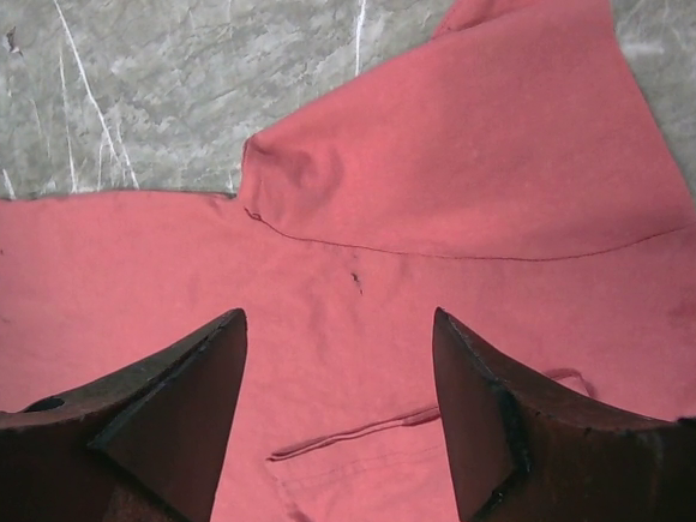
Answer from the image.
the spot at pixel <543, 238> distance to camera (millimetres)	229
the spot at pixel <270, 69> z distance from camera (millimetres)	261
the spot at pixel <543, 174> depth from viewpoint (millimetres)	225
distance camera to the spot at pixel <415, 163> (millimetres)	243
